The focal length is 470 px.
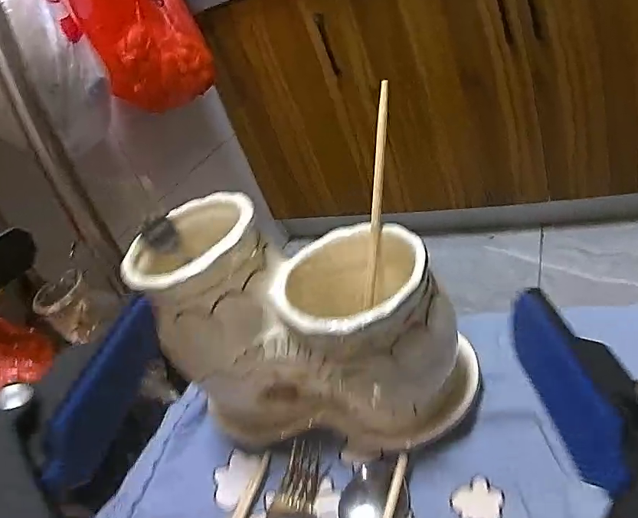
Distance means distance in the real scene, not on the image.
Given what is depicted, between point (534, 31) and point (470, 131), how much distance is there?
0.276 metres

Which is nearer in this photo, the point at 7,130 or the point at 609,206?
the point at 7,130

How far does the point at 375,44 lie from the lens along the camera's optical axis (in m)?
0.942

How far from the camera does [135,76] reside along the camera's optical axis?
2.766 feet

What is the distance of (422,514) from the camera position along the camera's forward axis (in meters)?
0.235

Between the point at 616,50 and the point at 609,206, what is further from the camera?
the point at 609,206

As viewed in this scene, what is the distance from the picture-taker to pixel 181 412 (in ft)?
1.137

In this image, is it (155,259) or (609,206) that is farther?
(609,206)

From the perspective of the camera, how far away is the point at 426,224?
1227mm

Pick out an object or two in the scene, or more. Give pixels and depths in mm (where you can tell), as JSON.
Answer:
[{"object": "single wooden chopstick", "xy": [376, 190]}, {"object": "spoon", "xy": [363, 500], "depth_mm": 246}, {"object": "cream ceramic double-cup holder", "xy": [336, 328], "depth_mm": 212}]

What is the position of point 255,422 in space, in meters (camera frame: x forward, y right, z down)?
(0.296, -0.041, 0.109)

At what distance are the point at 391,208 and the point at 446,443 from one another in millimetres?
1010

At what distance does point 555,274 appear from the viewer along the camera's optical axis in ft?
3.223

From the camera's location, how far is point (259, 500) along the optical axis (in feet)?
0.904

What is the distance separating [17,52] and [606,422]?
554 mm

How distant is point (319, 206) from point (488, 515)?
115.7 centimetres

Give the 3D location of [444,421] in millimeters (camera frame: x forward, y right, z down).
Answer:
(255, 70, 96)

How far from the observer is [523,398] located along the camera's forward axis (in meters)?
0.264
